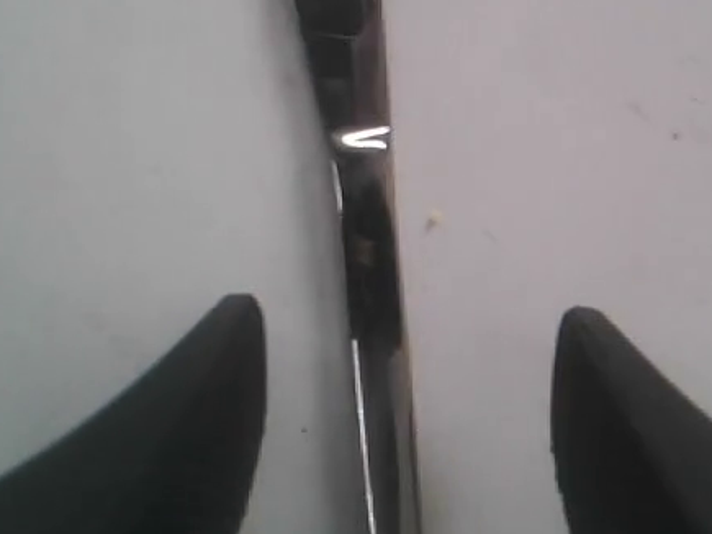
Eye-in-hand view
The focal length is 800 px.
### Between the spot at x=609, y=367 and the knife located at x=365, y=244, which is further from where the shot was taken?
It would be the knife located at x=365, y=244.

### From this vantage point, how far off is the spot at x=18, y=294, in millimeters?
Close to 146 mm.

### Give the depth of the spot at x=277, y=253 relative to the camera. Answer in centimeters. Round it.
I'd say 15 cm.

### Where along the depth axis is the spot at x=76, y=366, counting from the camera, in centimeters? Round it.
I'd estimate 15 cm.

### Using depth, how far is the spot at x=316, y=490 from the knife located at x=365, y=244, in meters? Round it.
Approximately 0.05 m.

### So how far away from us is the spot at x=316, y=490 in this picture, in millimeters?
It's about 160 mm away.

